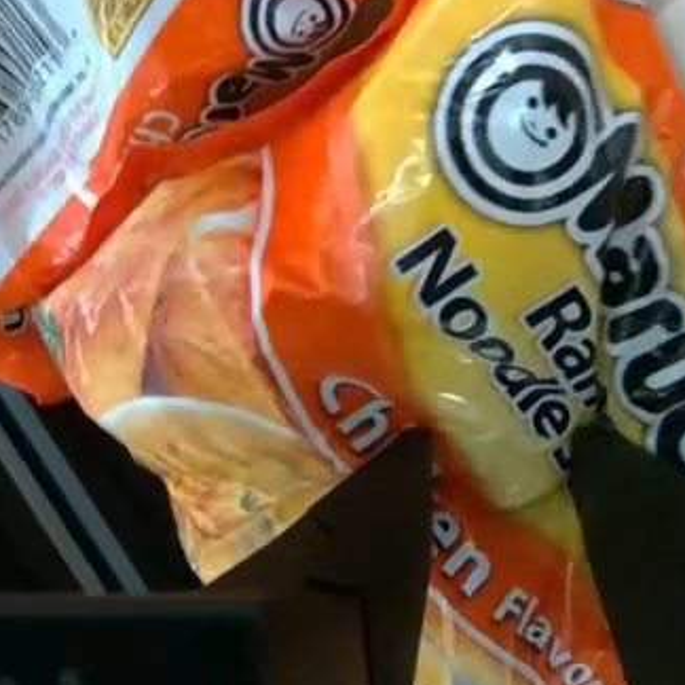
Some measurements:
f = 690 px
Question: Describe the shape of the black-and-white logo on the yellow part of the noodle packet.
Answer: The logo is round, made of concentric rings.

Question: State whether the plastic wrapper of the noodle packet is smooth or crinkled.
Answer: The plastic wrapper is crinkled.

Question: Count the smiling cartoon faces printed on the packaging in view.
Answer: There are two smiling cartoon faces in view.

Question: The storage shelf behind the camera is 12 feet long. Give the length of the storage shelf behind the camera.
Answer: 12 feet

Question: How far away from the fingertips is the orange-and-yellow chicken noodle packet at (607, 316)? (in cm) Number only.
Answer: 3.2

